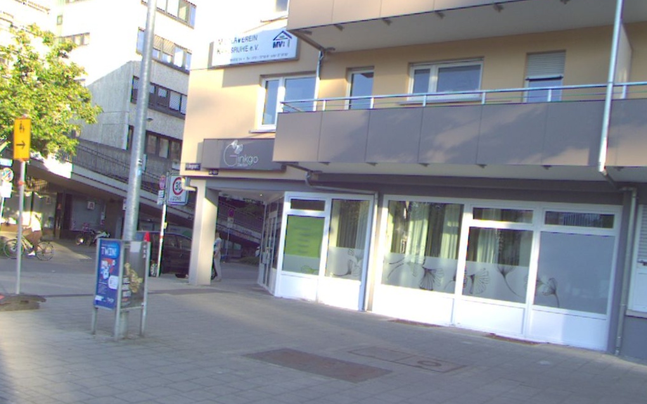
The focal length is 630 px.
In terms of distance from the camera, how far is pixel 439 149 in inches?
455

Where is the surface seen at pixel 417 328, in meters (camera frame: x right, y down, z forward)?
(1.85, 2.38, 12.01)

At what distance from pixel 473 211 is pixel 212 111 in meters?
7.81

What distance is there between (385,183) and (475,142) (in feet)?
10.3

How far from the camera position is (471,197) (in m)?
12.9

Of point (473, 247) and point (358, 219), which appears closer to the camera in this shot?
point (473, 247)

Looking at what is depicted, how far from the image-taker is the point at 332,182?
14.7m

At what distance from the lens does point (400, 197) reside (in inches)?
547

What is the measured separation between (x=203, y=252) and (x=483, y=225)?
801 centimetres

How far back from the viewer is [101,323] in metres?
9.47

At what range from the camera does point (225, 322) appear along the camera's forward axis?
10.5 m

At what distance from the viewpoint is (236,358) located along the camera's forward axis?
750 centimetres

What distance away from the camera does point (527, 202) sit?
40.3 ft

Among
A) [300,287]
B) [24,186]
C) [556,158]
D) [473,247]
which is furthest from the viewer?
[24,186]

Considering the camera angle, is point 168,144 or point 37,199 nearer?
point 37,199

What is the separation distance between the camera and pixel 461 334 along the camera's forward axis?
1166 centimetres

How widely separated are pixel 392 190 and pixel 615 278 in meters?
4.94

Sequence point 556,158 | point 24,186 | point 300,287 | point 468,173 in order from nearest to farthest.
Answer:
point 556,158
point 468,173
point 300,287
point 24,186

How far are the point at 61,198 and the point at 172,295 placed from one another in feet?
107

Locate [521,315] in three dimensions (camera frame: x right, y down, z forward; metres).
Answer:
(3.92, 2.15, 12.11)

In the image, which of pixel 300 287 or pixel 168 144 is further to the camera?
pixel 168 144

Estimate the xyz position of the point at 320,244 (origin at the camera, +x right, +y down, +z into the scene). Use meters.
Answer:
(-0.05, 1.00, 15.07)

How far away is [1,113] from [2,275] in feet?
37.2
